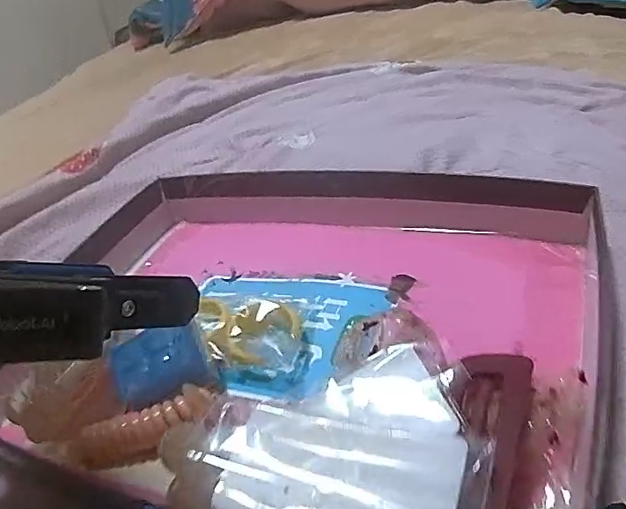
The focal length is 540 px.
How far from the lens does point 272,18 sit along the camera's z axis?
1.289 meters

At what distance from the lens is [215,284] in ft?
1.064

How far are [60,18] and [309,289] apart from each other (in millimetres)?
2799

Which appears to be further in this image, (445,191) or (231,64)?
(231,64)

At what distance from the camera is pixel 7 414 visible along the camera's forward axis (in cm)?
21.8

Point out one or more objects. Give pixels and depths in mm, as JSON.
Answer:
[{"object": "dark red clip", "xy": [491, 386], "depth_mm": 182}, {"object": "white card", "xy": [329, 460], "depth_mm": 150}]

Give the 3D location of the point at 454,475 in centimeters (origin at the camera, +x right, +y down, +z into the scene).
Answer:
(3.9, 6.1, 13.8)

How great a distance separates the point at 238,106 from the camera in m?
0.599

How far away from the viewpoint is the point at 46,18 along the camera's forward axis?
2326 mm

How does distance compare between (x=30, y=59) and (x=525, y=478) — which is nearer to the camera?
(x=525, y=478)

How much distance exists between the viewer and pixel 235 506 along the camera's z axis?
144 millimetres

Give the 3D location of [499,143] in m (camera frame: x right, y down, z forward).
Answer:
(0.145, -0.092, 0.408)

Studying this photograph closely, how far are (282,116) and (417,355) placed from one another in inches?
15.83

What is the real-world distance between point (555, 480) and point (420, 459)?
0.059m

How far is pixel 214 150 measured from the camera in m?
0.498

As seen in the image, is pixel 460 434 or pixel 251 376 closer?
pixel 460 434

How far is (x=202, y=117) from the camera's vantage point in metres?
0.605

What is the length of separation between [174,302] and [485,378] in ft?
0.389
